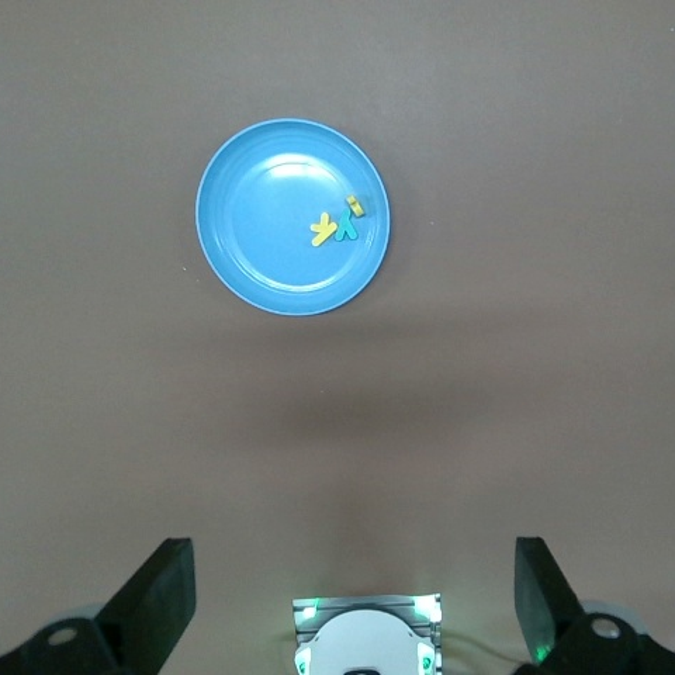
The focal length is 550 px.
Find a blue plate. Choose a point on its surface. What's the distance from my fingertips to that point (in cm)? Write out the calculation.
Where the fingertips would meet: at (356, 549), depth ≈ 16.4 cm
Blue plate: at (284, 172), depth ≈ 56.2 cm
Ahead = object depth − fingertip depth = 56.2 − 16.4 = 39.8 cm
Right of the fingertips ≈ -10.0 cm
Down from the fingertips ≈ -24.0 cm
Distance = √(ahead² + right² + down²) = √(39.8² + (-10.0)² + (-24.0)²) = 47.5 cm
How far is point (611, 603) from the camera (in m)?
0.731
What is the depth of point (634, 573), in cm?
71.9
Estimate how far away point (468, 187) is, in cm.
57.9
